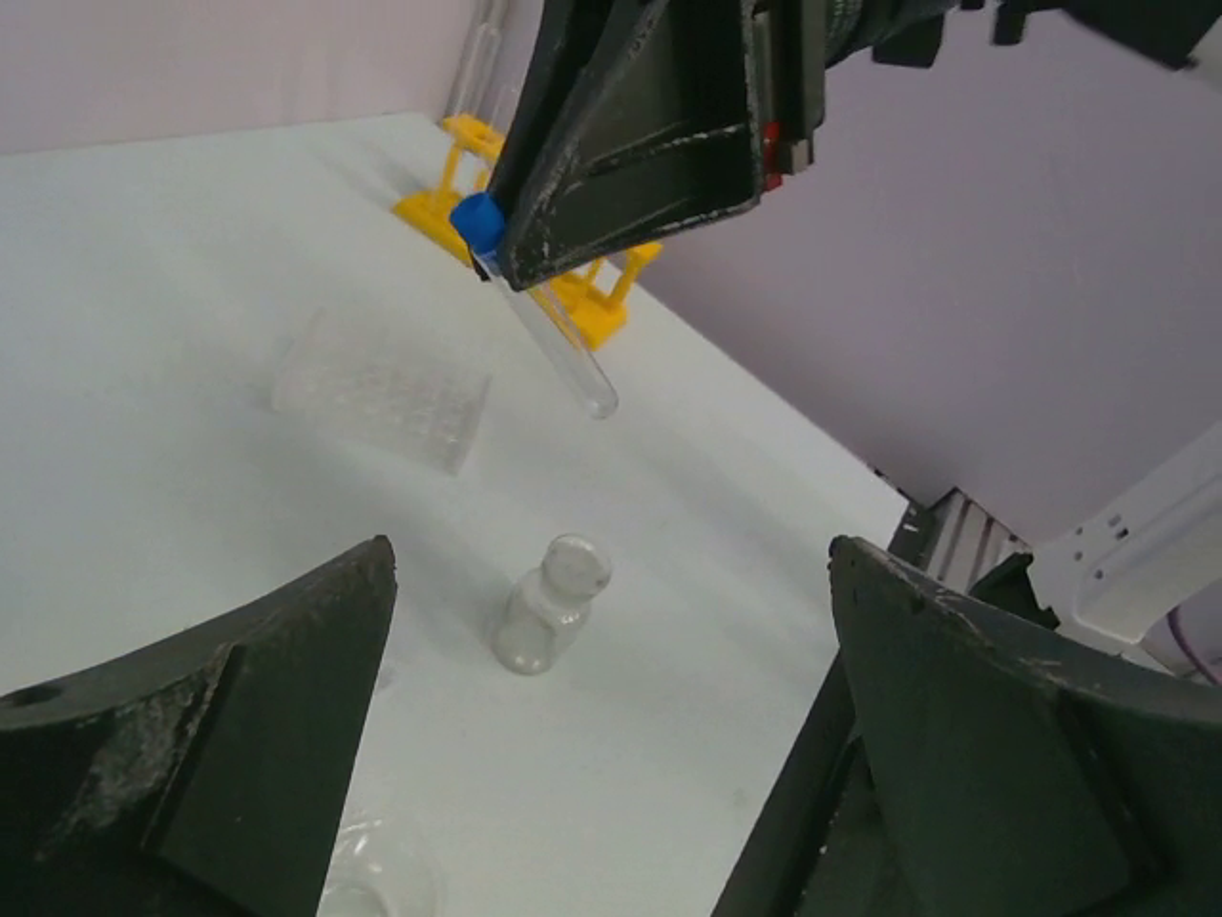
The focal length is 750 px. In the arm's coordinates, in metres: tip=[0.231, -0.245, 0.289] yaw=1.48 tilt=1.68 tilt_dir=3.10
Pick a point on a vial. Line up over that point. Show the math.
Vial: pixel (548, 600)
Where the gripper would land: below the picture
Offset right in the picture ~ 0.057 m
Offset up in the picture ~ 0.149 m
Picture right, in the arm's axes = (cos(yaw), sin(yaw)) = (cos(1.48), sin(1.48)) = (0.091, 0.996)
Picture up, in the arm's axes = (-sin(yaw), cos(yaw)) = (-0.996, 0.091)
Move = offset right * picture right + offset up * picture up = 0.057 * (0.091, 0.996) + 0.149 * (-0.996, 0.091) = (-0.143, 0.070) m
New position = tip + move = (0.231, -0.245) + (-0.143, 0.070) = (0.088, -0.175) m
Length of the move = sqrt((-0.143)**2 + 0.070**2) = 0.159 m
Lined up before moving (within 0.02 m)? 0.159 >= 0.02, so no
